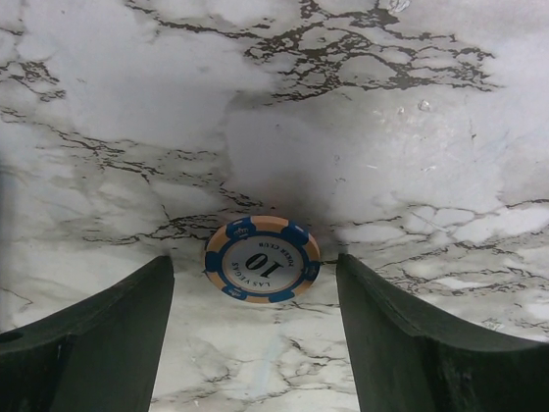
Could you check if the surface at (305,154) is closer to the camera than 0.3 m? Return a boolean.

true

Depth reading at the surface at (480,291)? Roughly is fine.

That's 0.16 m.

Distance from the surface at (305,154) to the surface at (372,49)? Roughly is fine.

roughly 0.04 m

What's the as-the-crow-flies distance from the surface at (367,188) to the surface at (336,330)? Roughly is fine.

Roughly 0.08 m.

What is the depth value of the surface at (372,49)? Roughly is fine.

0.10 m.

